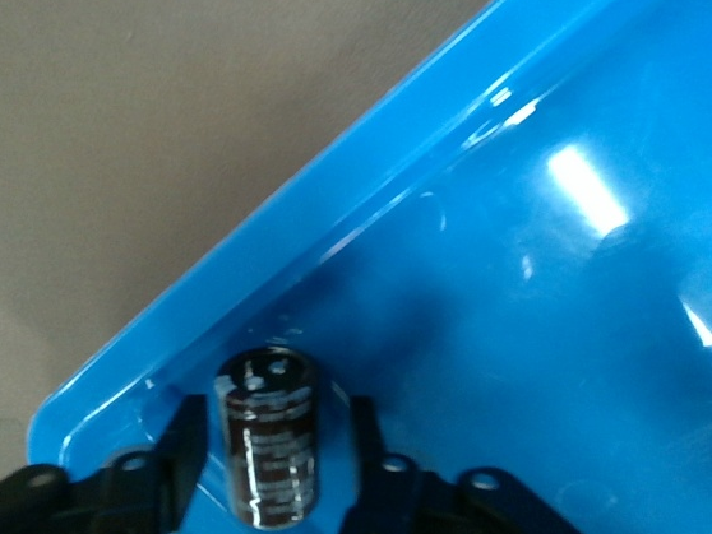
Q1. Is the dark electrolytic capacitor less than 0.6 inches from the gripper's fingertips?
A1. no

